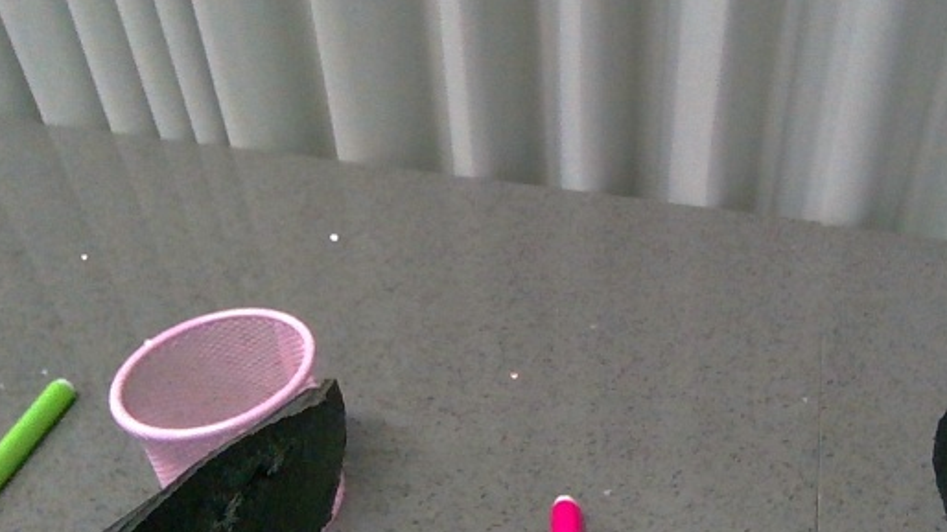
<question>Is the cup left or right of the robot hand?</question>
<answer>Left</answer>
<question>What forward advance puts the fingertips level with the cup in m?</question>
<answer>~0.226 meters</answer>
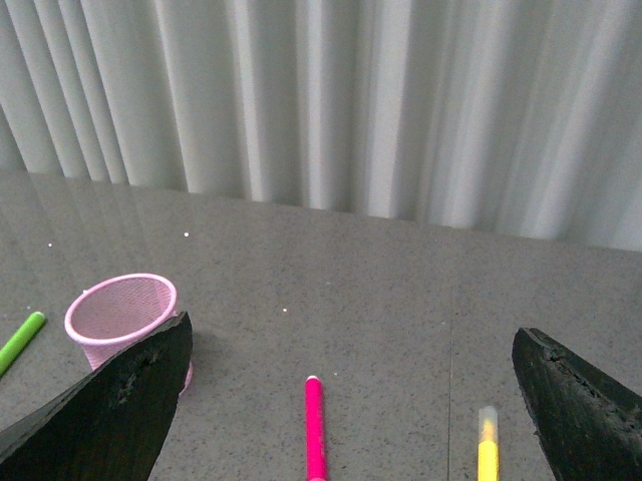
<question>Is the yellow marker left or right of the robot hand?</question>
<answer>Right</answer>
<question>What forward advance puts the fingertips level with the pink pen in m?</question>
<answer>~0.176 meters</answer>
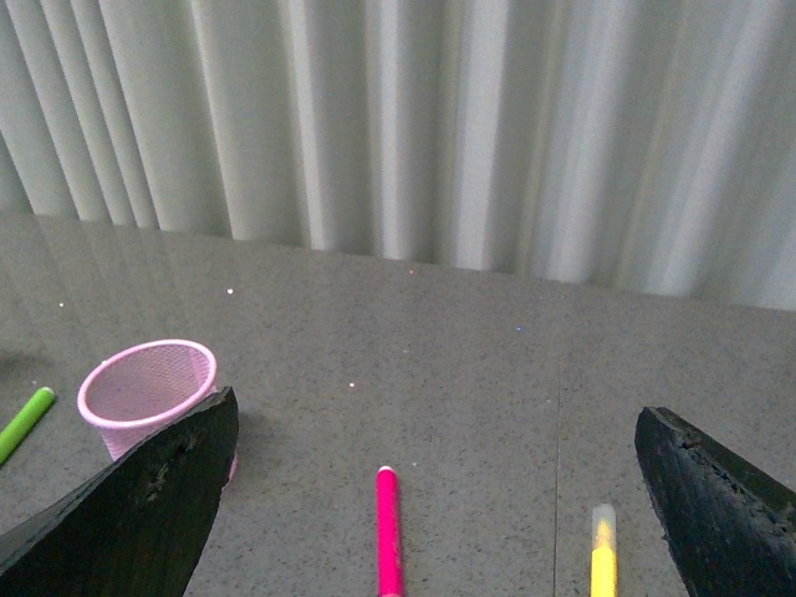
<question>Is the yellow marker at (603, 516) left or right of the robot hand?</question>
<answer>Right</answer>
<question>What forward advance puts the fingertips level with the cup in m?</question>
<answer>~0.226 meters</answer>
